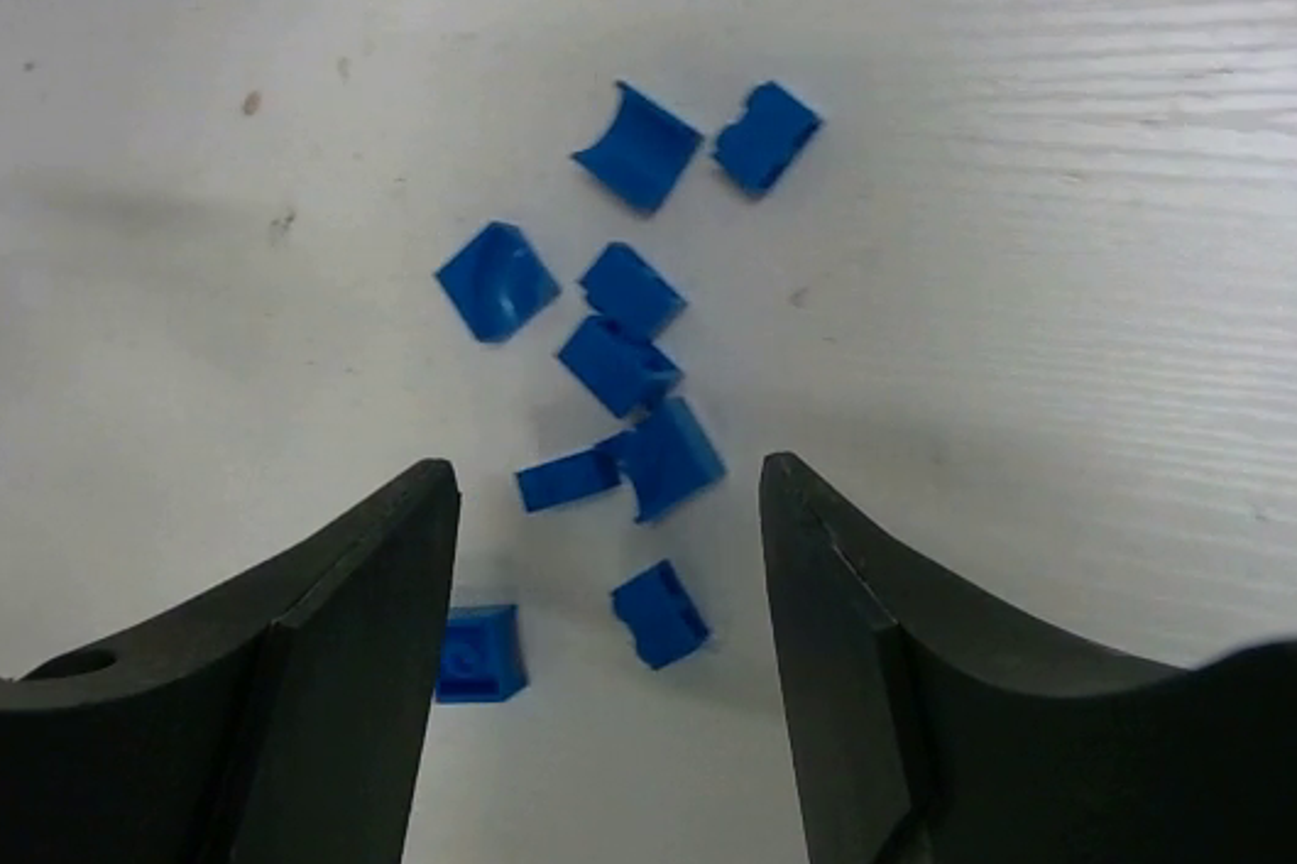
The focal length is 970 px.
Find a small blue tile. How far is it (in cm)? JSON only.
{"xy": [622, 285], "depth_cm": 16.6}
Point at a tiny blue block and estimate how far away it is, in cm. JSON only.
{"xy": [666, 625], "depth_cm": 16.6}
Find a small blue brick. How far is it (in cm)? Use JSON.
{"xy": [480, 652], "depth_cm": 17.9}
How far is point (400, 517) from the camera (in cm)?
11.6
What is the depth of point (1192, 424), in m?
0.14
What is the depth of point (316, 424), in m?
0.20
